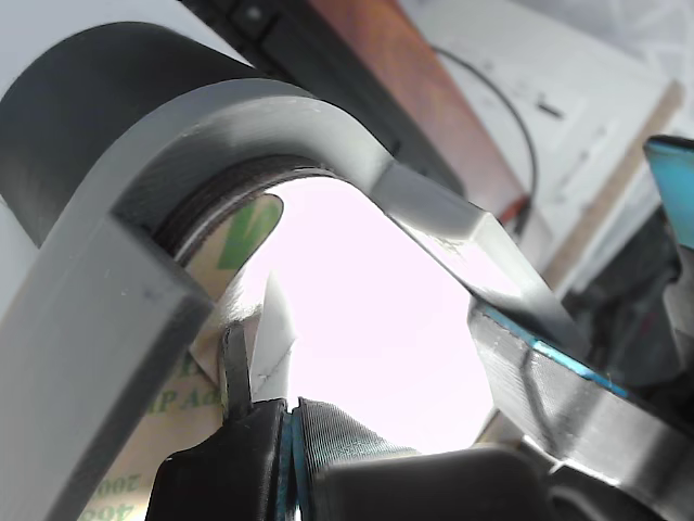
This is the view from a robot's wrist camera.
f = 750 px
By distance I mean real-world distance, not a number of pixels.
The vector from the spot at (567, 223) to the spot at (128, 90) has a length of 183.8 cm.
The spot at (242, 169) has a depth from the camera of 10.7 cm.
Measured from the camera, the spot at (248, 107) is 10.4 cm away.
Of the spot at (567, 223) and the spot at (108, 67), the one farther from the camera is the spot at (567, 223).
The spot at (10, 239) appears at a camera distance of 13.7 cm.
